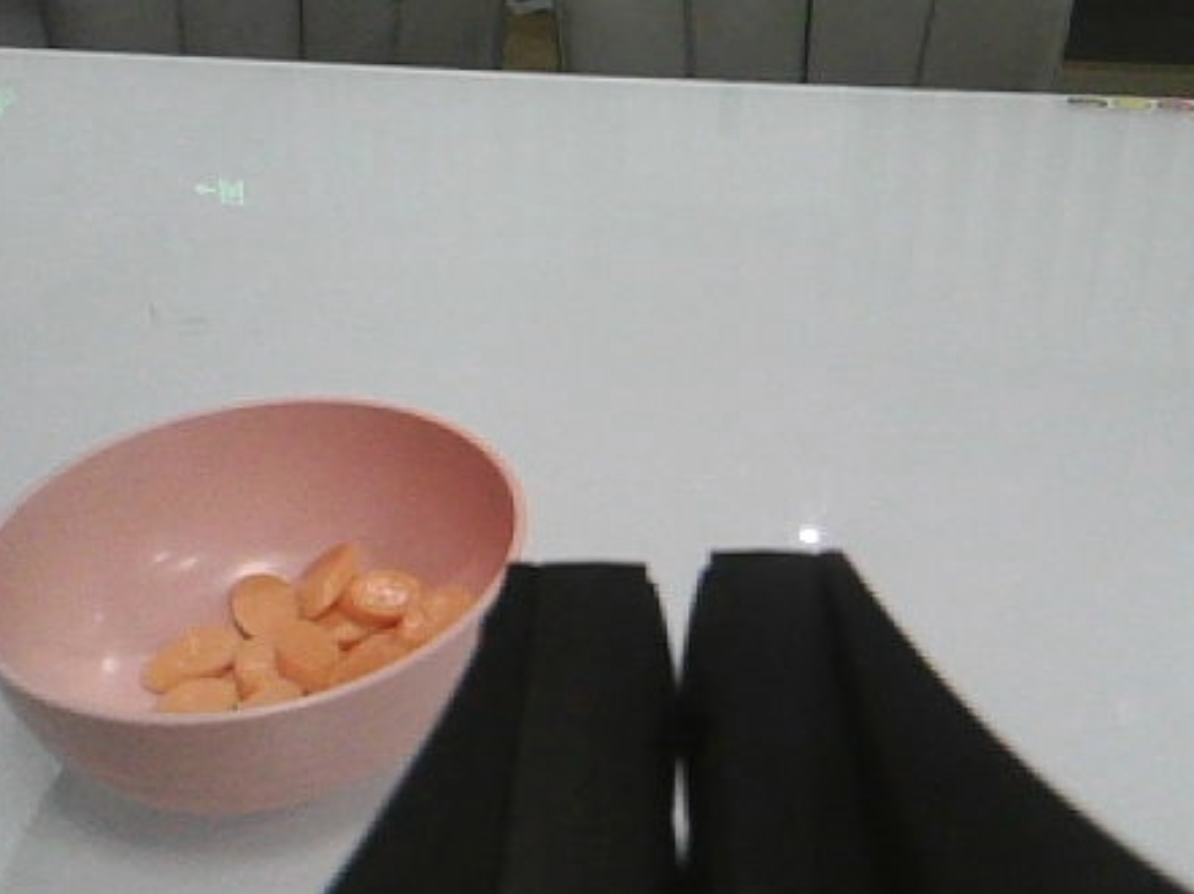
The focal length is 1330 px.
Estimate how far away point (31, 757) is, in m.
0.344
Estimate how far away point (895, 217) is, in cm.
68.6
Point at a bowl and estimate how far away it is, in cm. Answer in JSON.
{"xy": [122, 552], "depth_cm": 37.0}
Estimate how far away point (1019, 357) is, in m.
0.548
